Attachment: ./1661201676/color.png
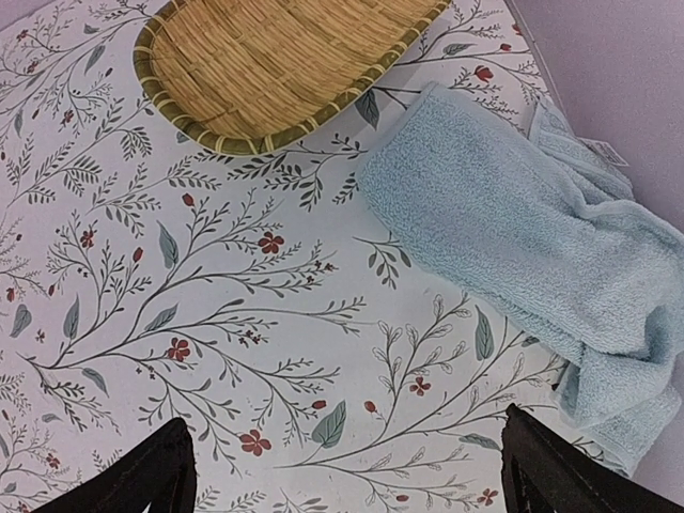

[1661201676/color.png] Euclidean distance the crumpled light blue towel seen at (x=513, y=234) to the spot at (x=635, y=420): 15.7 cm
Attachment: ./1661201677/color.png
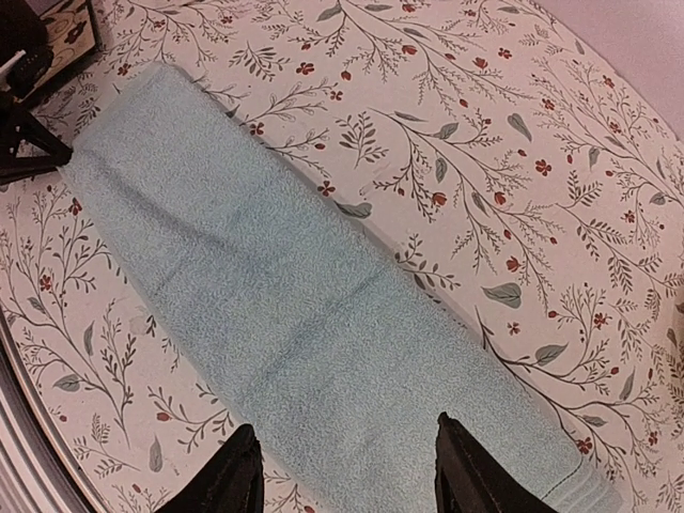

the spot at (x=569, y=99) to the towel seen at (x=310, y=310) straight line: 33.6 cm
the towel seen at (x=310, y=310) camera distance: 25.1 cm
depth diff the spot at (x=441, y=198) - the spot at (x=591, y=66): -5.2 cm
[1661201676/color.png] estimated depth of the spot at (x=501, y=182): 20.9 cm
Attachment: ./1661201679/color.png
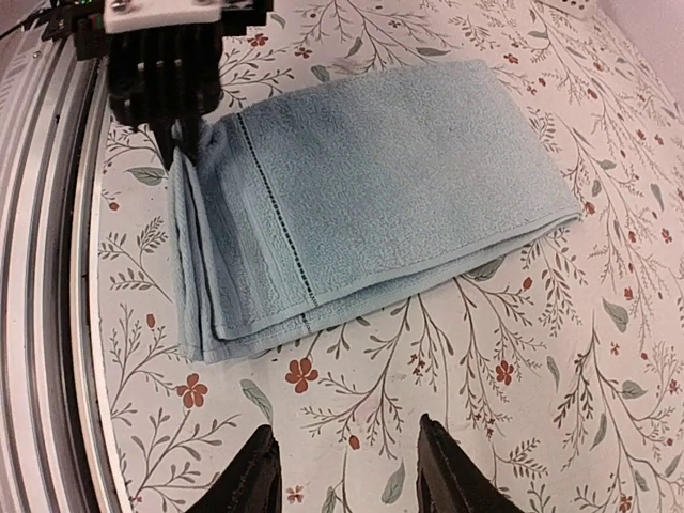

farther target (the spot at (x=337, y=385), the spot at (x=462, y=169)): the spot at (x=462, y=169)
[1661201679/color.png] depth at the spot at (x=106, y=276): 20.0 cm
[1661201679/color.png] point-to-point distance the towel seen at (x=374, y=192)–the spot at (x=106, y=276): 18.0 cm
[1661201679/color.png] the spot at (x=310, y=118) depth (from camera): 23.4 cm
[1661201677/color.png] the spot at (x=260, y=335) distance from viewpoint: 24.6 cm
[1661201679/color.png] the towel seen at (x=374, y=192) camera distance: 21.8 cm
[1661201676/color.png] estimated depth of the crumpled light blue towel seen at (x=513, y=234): 21.0 cm
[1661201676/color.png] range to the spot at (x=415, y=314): 21.6 cm
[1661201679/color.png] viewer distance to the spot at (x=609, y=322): 21.9 cm
